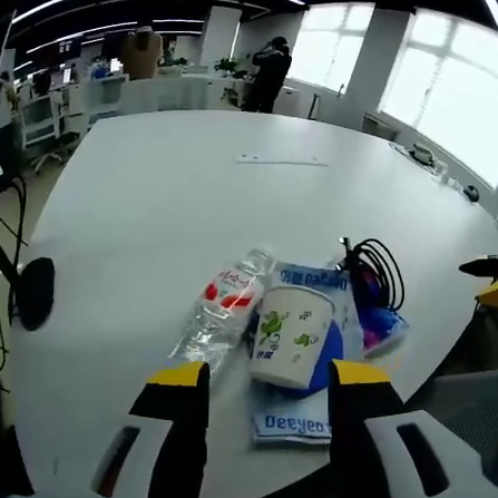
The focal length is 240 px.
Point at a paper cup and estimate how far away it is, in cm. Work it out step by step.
Location: (295, 313)
Edge pixels: (258, 326), (322, 345)
Apparent span = √((322 − 258)² + (345 − 326)²) = 67 px
Real span ≈ 5.7 cm
Depth = focal length × real span ÷ apparent span = 240 × 5.7 ÷ 67 = 20.4 cm
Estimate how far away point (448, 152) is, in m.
1.748
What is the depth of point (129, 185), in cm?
37.9
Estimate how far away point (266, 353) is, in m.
0.176
